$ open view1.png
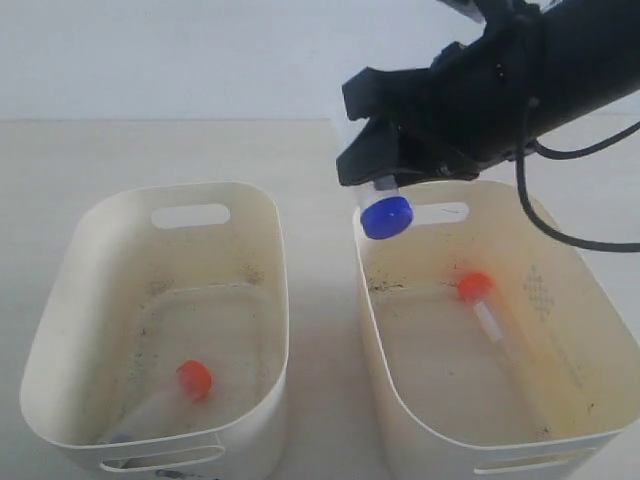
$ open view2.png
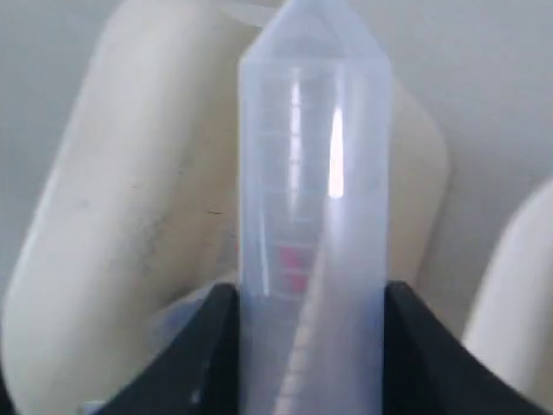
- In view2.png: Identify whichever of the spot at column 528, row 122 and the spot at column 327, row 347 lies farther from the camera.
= spot at column 528, row 122
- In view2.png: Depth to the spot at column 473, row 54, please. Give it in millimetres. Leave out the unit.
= 342
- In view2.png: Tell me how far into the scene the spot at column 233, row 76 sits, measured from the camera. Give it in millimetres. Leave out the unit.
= 410
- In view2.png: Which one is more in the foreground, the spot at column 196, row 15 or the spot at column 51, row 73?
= spot at column 196, row 15
